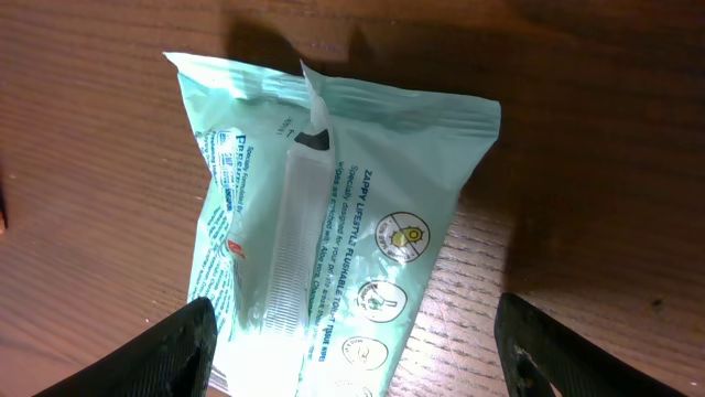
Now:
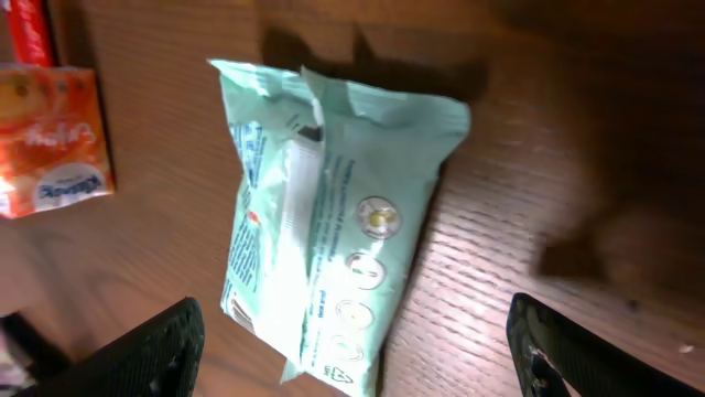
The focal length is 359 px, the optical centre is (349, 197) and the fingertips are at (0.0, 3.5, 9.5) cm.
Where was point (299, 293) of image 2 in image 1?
[297, 335]
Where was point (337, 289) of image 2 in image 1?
[346, 325]
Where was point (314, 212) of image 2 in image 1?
[320, 235]
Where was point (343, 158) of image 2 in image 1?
[357, 168]
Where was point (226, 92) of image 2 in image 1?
[186, 94]
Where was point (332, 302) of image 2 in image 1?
[338, 342]
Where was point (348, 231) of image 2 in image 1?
[363, 255]
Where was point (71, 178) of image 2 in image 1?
out of view
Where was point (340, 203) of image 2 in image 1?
[354, 222]
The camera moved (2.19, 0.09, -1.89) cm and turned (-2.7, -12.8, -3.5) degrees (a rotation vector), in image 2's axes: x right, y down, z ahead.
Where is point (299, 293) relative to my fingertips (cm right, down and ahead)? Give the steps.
Same point in image 1: (297, 335)
Lens distortion: small
Corrected for the turn = (297, 335) rotated by (2.7, 12.8, 3.5) degrees = (370, 314)
Shift in x = 370 - 299 = 71 px
Pixels from centre = 370 - 349 = 21 px
Depth = (focal length * move right - pixels from centre * move ahead) / shift = (359 * 2.19 - 21 * (-1.89)) / 71 = (786.21 - (-39.69)) / 71 = 825.9 / 71 = 11.6 cm
Right of the camera = (x - centre x) * depth / focal length = (299 - 349) * 11.6 / 359 = -1.6 cm
Down from the camera = (y - centre y) * depth / focal length = (293 - 197) * 11.6 / 359 = 3.1 cm
Offset = (right, down, depth) - fingertips = (-1.6, 3.1, 11.6) - (0.0, 3.5, 9.5) = (-1.6, -0.4, 2.1) cm
Between the fingers? no
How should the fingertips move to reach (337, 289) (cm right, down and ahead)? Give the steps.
Same point in image 1: (346, 325)
Lens distortion: small
Corrected for the turn = (346, 325) rotated by (2.7, 12.8, 3.5) degrees = (419, 311)
Shift in x = 419 - 337 = 82 px
Pixels from centre = 419 - 349 = 70 px
Depth = (focal length * move right - pixels from centre * move ahead) / shift = (359 * 2.19 - 70 * (-1.89)) / 82 = (786.21 - (-132.3)) / 82 = 918.51 / 82 = 11.2 cm
Right of the camera = (x - centre x) * depth / focal length = (337 - 349) * 11.2 / 359 = -0.4 cm
Down from the camera = (y - centre y) * depth / focal length = (289 - 197) * 11.2 / 359 = 2.9 cm
Offset = (right, down, depth) - fingertips = (-0.4, 2.9, 11.2) - (0.0, 3.5, 9.5) = (-0.4, -0.6, 1.7) cm
Between the fingers? no
